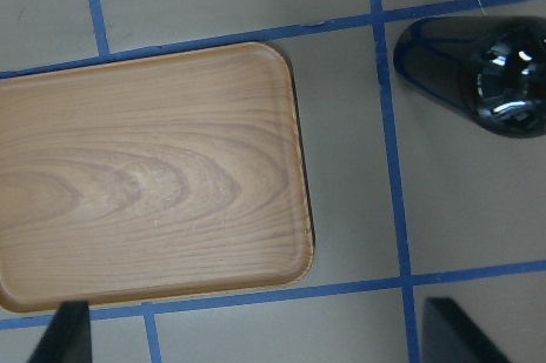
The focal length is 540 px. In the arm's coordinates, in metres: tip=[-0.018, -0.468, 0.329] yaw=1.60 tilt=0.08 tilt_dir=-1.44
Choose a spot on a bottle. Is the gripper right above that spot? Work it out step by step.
Bottle: pixel (508, 72)
Spot straight below the gripper: (255, 139)
Offset right in the image ≈ 0.141 m
Offset up in the image ≈ 0.065 m
Image right, in the arm's axes = (cos(yaw), sin(yaw)) = (cos(1.60), sin(1.60)) = (-0.029, 1.000)
Image up, in the arm's axes = (-sin(yaw), cos(yaw)) = (-1.000, -0.029)
Move = offset right × image right + offset up × image up = 0.141 × (-0.029, 1.000) + 0.065 × (-1.000, -0.029) = (-0.069, 0.139) m
Target = tip + move = (-0.018, -0.468) + (-0.069, 0.139) = (-0.087, -0.329) m
Length of the move = √((-0.069)² + 0.139²) = 0.155 m
Lined up (within 0.02 m)? 0.155 ≥ 0.02, so no
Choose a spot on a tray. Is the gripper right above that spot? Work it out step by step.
Tray: pixel (142, 180)
Spot straight below the gripper: (255, 139)
Offset right in the image ≈ -0.103 m
Offset up in the image ≈ -0.037 m
Image right, in the arm's axes = (cos(yaw), sin(yaw)) = (cos(1.60), sin(1.60)) = (-0.029, 1.000)
Image up, in the arm's axes = (-sin(yaw), cos(yaw)) = (-1.000, -0.029)
Move = offset right × image right + offset up × image up = -0.103 × (-0.029, 1.000) + (-0.037) × (-1.000, -0.029) = (0.040, -0.102) m
Target = tip + move = (-0.018, -0.468) + (0.040, -0.102) = (0.022, -0.570) m
Length of the move = √(0.040² + (-0.102)²) = 0.110 m
Lined up (within 0.02 m)? 0.110 ≥ 0.02, so no
